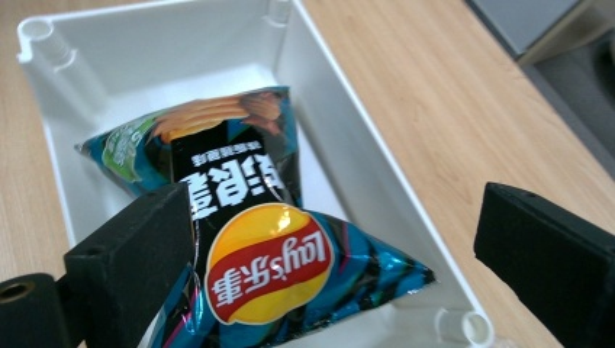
1. Give me the difference in range between point (464,324) and point (250,331), the first being farther. In cm, please. No need to be exact. Number only.
4
2. Give me the difference in range between point (110,212) and point (274,284), the first being farther. In cm, please. No need to be exact. Number only.
9
3. Give me the difference in range between point (89,187) and point (176,253), the first being farther. In cm, please. No need to be exact. Number only.
15
4. What's the range from the camera to point (582,132) (cm)? No need to be exact. Number only.
123
5. Compute the norm of the vector from point (110,212) to point (176,253). In cm, please. No need to be exact. Number only.
19
